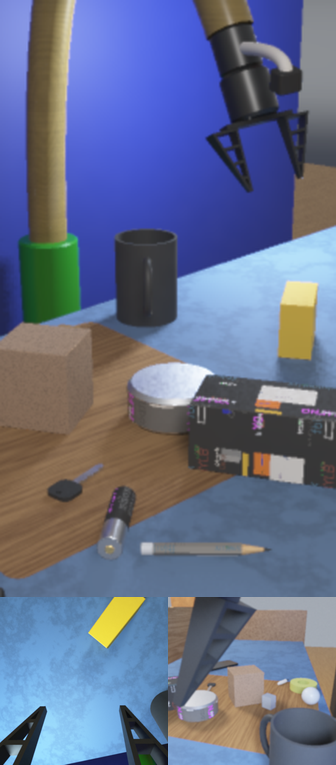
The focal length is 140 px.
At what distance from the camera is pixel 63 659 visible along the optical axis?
279mm

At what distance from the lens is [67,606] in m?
0.255

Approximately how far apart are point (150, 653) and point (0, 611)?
30.4cm

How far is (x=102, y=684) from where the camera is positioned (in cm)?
27.3

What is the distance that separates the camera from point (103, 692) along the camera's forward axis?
0.276 m

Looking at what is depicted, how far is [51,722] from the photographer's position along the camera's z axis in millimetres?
318

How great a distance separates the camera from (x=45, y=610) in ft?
0.870

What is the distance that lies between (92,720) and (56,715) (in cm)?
8.1

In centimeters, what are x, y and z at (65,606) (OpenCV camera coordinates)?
(-3.4, -13.7, 25.6)

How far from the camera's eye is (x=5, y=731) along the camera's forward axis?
34.9cm

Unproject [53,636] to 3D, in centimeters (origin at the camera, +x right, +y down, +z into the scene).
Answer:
(-5.9, -8.8, 27.3)

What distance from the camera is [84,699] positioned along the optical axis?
0.288 metres

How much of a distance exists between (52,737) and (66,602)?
0.289 m

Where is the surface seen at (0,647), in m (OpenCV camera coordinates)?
(-0.176, -0.071, 0.302)

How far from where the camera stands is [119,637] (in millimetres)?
247

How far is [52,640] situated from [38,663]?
0.181 feet

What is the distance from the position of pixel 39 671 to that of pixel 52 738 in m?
0.160
